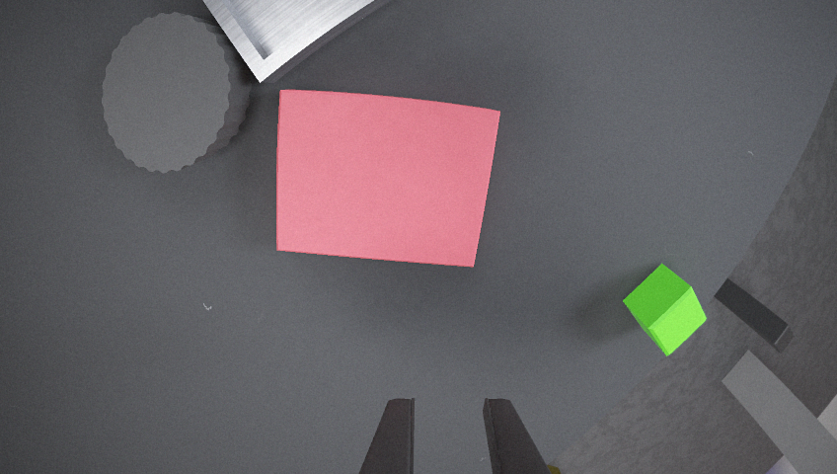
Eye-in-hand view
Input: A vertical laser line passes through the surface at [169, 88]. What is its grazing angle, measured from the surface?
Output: 90 deg.
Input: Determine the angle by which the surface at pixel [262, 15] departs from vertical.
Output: 90 deg.
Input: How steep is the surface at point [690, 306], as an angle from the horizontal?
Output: 0 deg.
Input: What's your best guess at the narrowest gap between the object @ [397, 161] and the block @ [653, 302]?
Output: 80 millimeters.
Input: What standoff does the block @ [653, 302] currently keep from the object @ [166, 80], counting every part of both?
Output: 175 millimeters.
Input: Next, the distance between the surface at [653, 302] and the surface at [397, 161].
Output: 123 millimeters.
